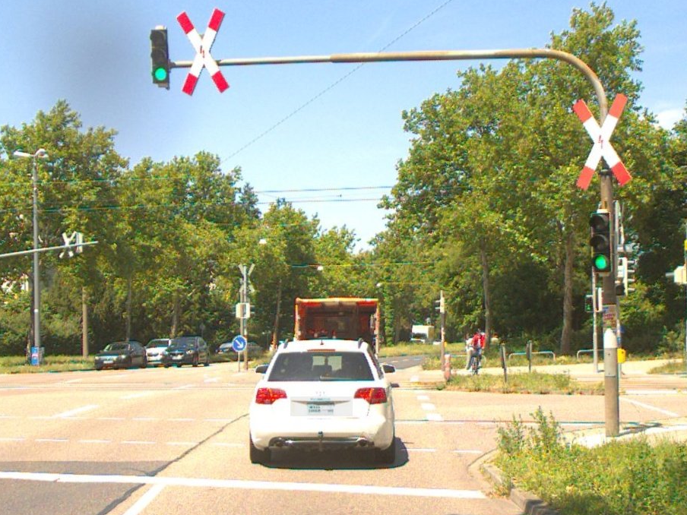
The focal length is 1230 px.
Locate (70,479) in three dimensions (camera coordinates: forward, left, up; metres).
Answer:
(12.98, 2.92, -2.27)

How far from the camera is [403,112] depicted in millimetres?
65971

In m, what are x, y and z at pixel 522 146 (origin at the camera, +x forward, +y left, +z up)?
(53.71, -7.76, 4.60)

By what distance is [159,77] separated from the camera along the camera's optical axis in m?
19.6

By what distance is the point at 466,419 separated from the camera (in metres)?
20.2

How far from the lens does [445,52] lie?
60.4ft

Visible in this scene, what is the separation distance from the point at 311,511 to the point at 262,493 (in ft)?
4.15

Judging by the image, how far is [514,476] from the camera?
11886 mm

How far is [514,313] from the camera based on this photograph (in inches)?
2712

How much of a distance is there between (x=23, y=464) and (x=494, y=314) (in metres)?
63.9

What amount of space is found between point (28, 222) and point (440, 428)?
61195 mm

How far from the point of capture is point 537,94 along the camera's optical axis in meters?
57.9

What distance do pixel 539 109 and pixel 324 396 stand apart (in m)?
42.4

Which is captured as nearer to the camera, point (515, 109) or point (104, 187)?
point (515, 109)

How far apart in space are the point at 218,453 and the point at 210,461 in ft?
3.08

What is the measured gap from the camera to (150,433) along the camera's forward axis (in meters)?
18.8

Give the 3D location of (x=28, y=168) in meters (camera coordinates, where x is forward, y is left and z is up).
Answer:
(70.89, 18.20, 4.90)

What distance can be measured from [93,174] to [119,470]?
5819 cm

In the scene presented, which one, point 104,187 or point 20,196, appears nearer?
point 20,196

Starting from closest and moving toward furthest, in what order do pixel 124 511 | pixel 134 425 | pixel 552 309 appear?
1. pixel 124 511
2. pixel 134 425
3. pixel 552 309

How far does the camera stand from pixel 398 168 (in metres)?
65.3

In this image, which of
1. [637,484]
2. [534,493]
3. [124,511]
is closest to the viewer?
[637,484]

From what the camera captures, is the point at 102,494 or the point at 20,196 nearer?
the point at 102,494
